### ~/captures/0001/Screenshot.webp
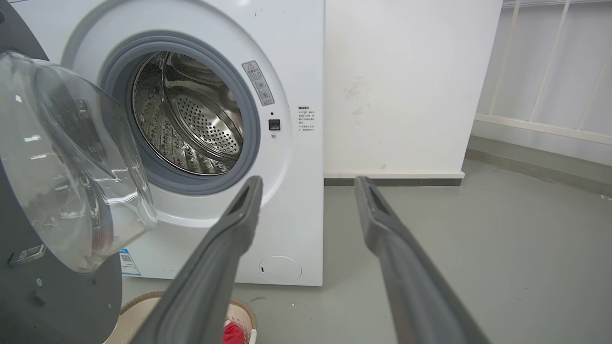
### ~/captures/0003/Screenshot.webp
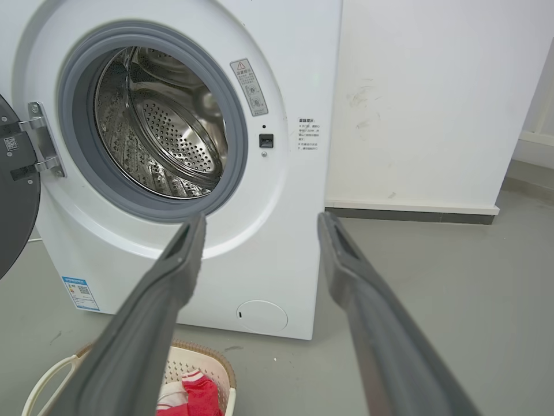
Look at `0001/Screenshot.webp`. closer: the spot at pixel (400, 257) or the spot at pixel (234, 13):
spot at pixel (400, 257)
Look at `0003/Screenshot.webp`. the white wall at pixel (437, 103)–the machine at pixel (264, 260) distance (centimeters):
78.5
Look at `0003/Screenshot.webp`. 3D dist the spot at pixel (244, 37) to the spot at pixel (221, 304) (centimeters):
51.8
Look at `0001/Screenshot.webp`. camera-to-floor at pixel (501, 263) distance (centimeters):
72.4
